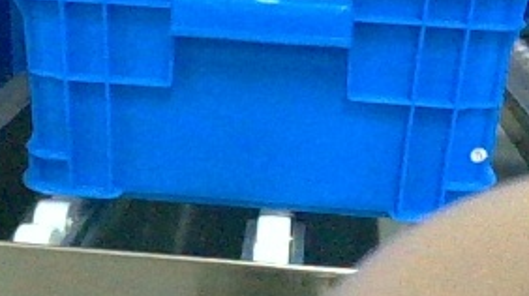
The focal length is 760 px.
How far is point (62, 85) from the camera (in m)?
0.480
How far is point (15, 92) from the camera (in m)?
0.635
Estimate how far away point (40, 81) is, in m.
0.481
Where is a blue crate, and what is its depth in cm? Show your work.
Position in the image: (248, 57)
Edge pixels: (27, 42), (505, 76)
Span in the image = √((505 − 27)² + (76 − 42)²) = 479 px
Physical span ≈ 29.5 cm
Distance from the camera = focal length × physical span / span in the image = 760 × 29.5 / 479 = 46.8 cm
